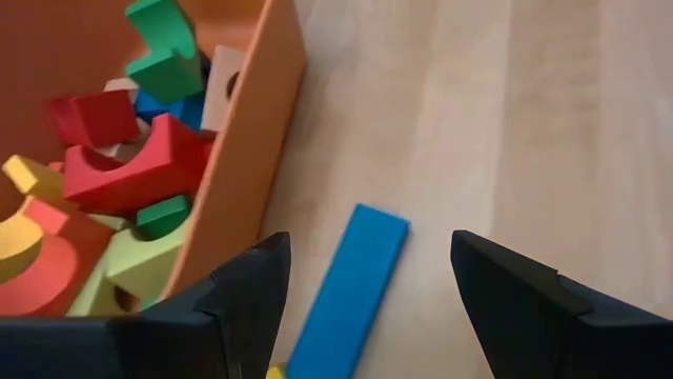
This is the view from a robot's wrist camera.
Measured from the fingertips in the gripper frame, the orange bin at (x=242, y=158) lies 0.054 metres to the left, 0.018 metres up and 0.053 metres forward.
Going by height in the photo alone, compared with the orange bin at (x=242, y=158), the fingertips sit lower.
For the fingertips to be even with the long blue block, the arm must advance 0.042 metres.
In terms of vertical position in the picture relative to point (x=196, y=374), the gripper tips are further up.
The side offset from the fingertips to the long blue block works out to 0.004 metres to the left.
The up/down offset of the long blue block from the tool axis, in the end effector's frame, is 0.045 metres down.
